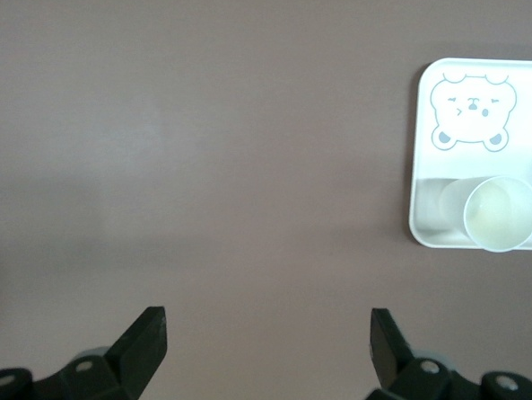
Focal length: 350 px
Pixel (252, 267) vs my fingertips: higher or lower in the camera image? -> In the camera image, pixel (252, 267) appears higher than the fingertips.
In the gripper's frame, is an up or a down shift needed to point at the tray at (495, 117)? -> Go up.
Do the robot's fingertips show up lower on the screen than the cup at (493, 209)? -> Yes.
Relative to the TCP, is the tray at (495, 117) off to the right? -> yes
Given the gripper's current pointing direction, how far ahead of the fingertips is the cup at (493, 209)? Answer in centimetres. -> About 24.7 centimetres, forward only.
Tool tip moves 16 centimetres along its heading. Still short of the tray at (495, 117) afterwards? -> yes
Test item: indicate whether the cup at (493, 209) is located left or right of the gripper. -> Easy: right.
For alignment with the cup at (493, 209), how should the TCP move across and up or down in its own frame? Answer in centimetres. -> Move the gripper 25.0 centimetres right and 2.4 centimetres up.
